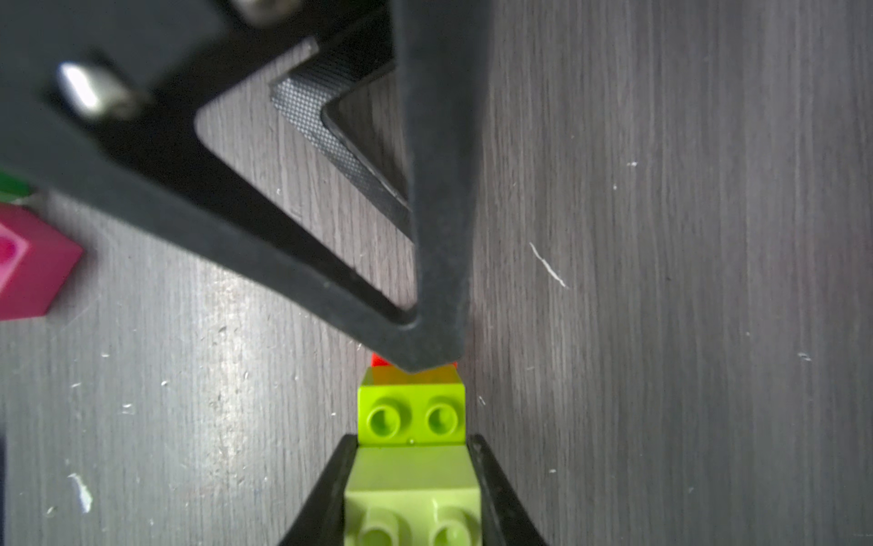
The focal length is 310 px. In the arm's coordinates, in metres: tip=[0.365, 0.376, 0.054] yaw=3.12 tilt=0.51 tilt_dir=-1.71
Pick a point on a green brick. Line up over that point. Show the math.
Green brick: at (413, 495)
Where the gripper would land: (425, 449)
Error right in the picture ≈ -0.005 m
Error up in the picture ≈ 0.001 m
Picture right, in the arm's axes = (cos(yaw), sin(yaw)) = (cos(3.12), sin(3.12)) = (-1.000, 0.022)
Picture up, in the arm's axes = (-sin(yaw), cos(yaw)) = (-0.022, -1.000)
Move = error right * picture right + error up * picture up = -0.005 * (-1.000, 0.022) + 0.001 * (-0.022, -1.000) = (0.005, -0.001) m
Target = tip + move = (0.365, 0.376) + (0.005, -0.001) = (0.370, 0.375) m
Length of the move = sqrt(0.005^2 + (-0.001)^2) = 0.005 m
Lined up to begin with (within 0.02 m)? 0.005 < 0.02, so yes
